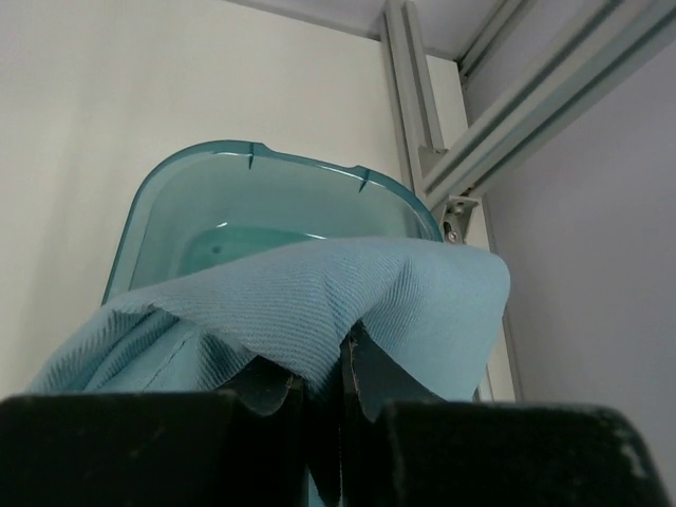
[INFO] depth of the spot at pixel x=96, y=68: 41 cm
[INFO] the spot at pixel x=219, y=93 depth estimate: 45 cm
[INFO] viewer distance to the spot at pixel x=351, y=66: 53 cm
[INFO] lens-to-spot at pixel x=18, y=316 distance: 31 cm
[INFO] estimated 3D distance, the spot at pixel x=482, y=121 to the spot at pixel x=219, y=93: 28 cm
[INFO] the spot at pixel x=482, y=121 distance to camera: 34 cm
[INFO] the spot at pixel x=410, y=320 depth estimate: 14 cm
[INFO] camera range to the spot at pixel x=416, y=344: 14 cm
